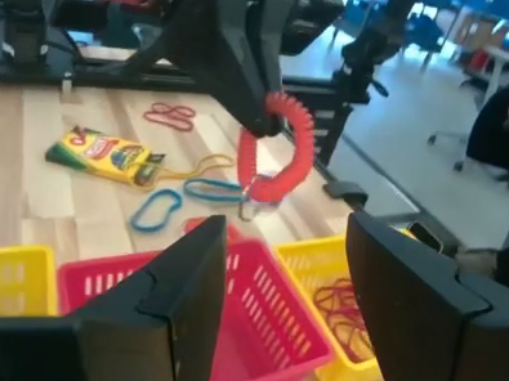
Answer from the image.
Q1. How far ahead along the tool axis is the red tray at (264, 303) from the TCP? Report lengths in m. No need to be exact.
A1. 0.17 m.

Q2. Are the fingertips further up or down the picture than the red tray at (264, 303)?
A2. Up.

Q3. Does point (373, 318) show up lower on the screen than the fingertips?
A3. Yes.

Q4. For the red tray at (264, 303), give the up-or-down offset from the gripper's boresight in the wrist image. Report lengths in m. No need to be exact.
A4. Down: 0.16 m.

